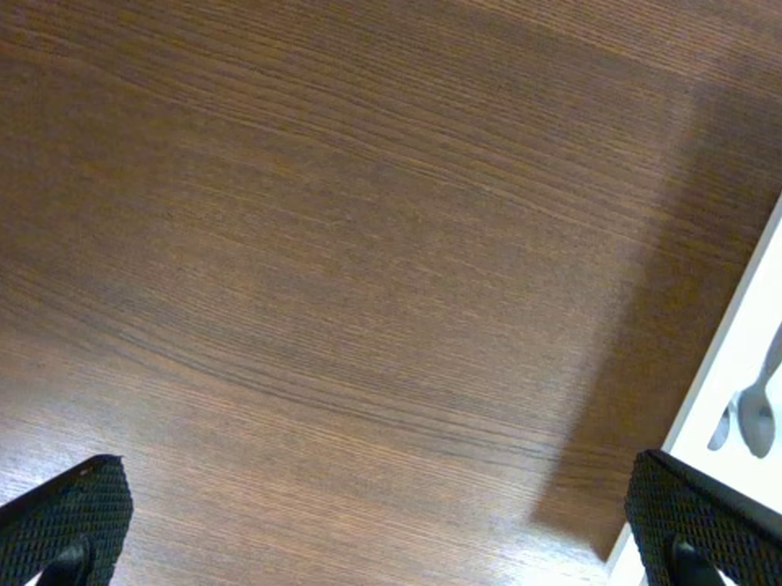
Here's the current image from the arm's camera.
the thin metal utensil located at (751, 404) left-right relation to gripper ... Right.
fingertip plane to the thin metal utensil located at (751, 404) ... 8.1in.
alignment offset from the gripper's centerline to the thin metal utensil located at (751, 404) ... Right: 9.5in, down: 5.6in.
